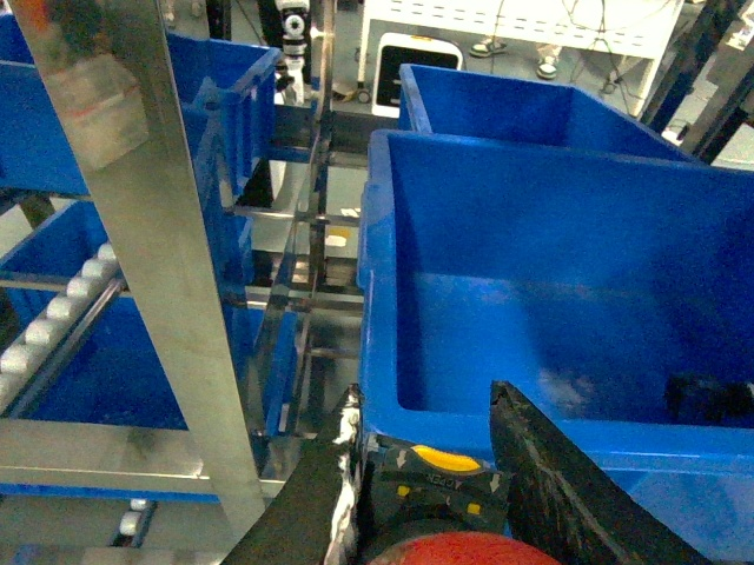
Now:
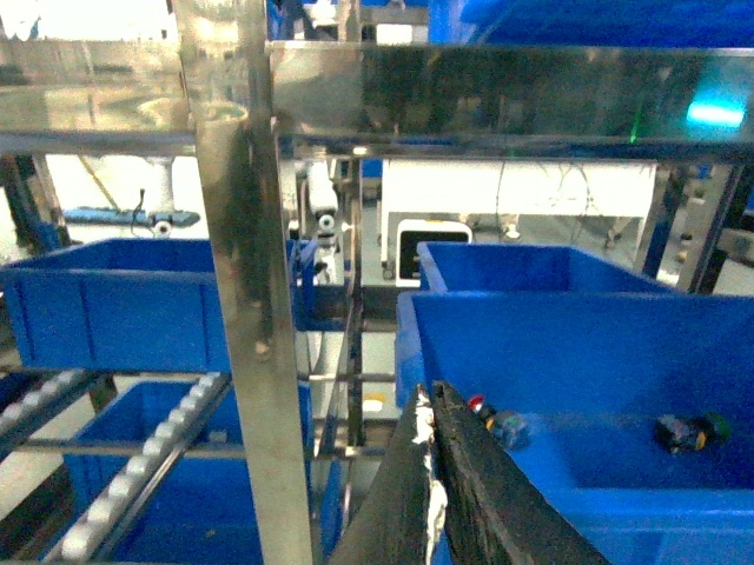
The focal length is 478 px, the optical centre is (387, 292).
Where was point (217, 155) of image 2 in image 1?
out of view
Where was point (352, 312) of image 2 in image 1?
[318, 142]
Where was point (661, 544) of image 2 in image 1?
[641, 479]
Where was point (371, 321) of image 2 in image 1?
[340, 154]
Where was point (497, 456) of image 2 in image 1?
on the gripper
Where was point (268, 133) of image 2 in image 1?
out of view
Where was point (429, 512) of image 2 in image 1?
on the gripper
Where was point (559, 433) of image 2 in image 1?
[529, 304]
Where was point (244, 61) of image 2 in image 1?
out of view
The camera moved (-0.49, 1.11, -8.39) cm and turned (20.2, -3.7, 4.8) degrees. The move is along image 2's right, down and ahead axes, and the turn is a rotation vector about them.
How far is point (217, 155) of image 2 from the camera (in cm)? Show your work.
Match in image 1: out of view, so can't triangulate
Estimated depth ≈ 20.9 cm
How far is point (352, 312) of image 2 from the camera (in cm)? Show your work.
Match in image 1: (318, 142)
Lens distortion: small
With the camera's turn undone = (318, 142) rotated by (-20.2, 3.7, -4.8) degrees = (347, 320)
Parallax in y = 320 - 312 = 8 px, too small to triangulate
Estimated depth ≈ 106.6 cm
